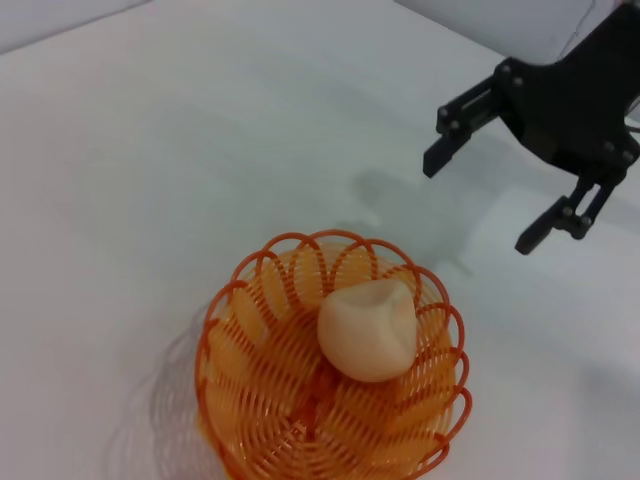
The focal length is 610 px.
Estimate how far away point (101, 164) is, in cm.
41.8
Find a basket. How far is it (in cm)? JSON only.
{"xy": [249, 400], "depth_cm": 29.8}
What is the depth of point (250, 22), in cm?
65.7
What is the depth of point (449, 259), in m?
0.467
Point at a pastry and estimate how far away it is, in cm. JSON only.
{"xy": [366, 330], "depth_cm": 30.4}
